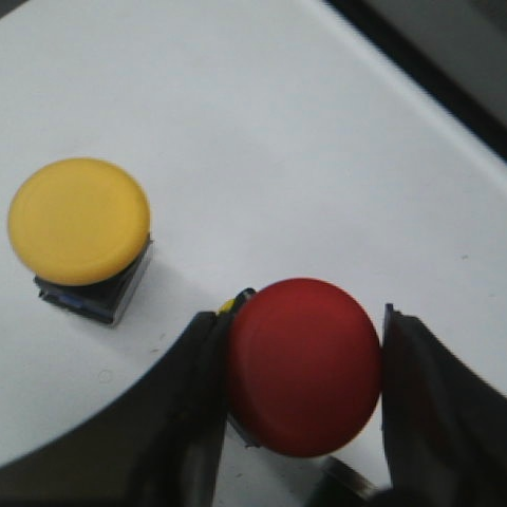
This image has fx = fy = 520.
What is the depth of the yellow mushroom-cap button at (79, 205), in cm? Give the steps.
Physical size ~ 3.8 cm
Edge pixels: (79, 157), (79, 285)
Apparent size = 285 - 157 = 128 px
Distance from the camera = focal length * physical size / apparent size = 520 * 3.8 / 128 = 15.4 cm
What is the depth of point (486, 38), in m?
0.254
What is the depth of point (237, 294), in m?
0.232
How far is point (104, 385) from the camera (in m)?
0.207
